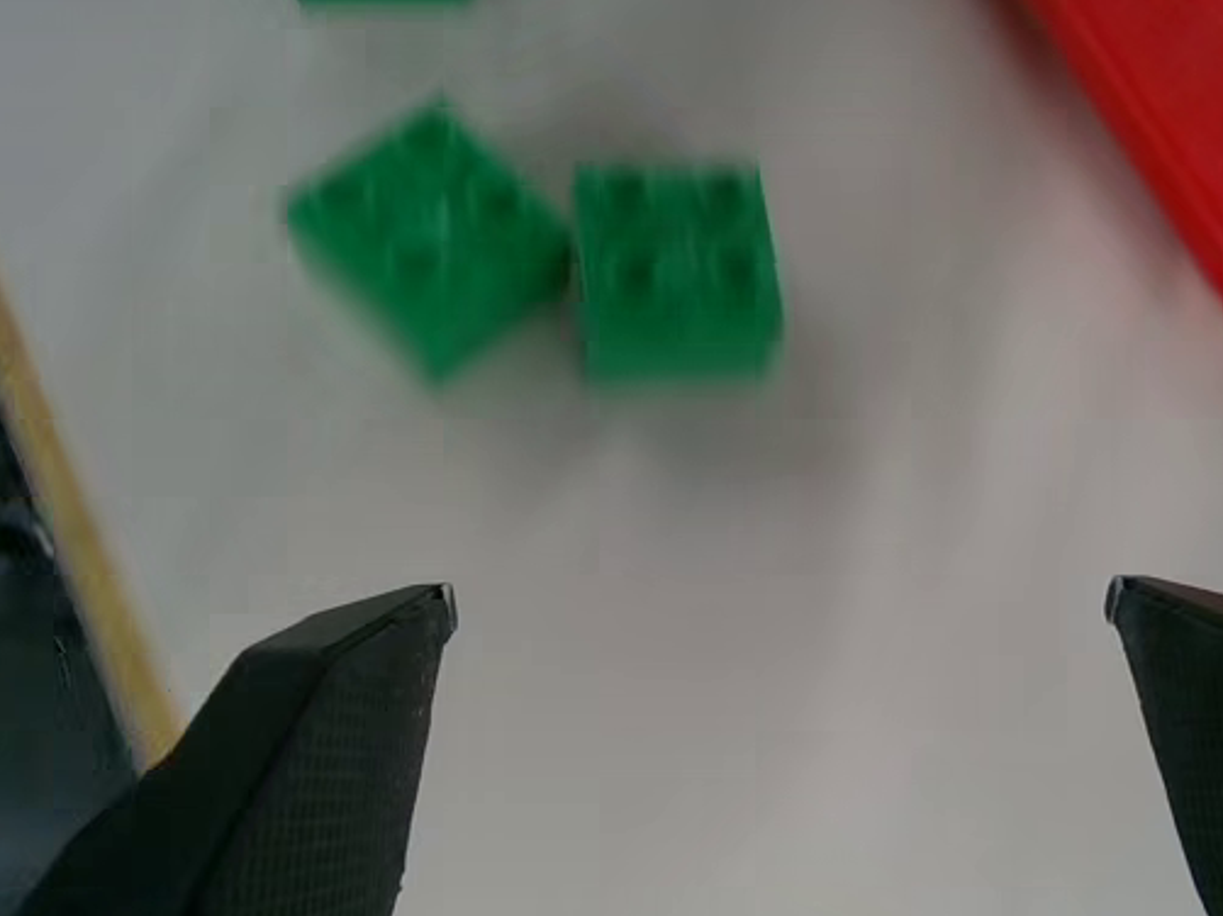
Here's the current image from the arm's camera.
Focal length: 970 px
- In this image, is the green blocks narrower than 0.016 m?
[a] No [b] Yes
- a
- What's the depth of the green blocks in this frame?
[a] 0.037 m [b] 0.159 m [c] 0.076 m [d] 0.331 m
- b
